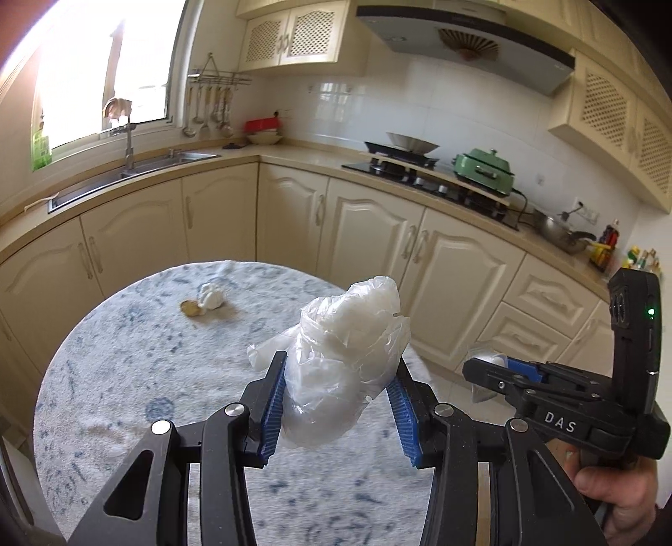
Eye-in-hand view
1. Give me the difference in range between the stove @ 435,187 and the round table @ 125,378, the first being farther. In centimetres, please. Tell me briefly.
I'd say 72.6 cm.
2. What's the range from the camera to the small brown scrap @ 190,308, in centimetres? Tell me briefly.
About 36.3 cm.
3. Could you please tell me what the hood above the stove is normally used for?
Drawing away smoke and cooking fumes.
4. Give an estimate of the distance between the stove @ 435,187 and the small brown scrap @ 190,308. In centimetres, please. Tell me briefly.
I get 97.5 cm.
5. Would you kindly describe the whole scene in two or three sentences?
This is a kitchen with cream cabinets, a curving countertop, a sink beneath a bright window and a stove below a range hood. In the foreground, a gripper holds a crumpled plastic bag over a table with a patterned white and blue-grey cover. On the right, a hand is holding another black gripper marked "DAS".
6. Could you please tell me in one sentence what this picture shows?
A black gripper holds a crumpled, whitish plastic bag above a cloth-covered table in a kitchen with cream cabinets.
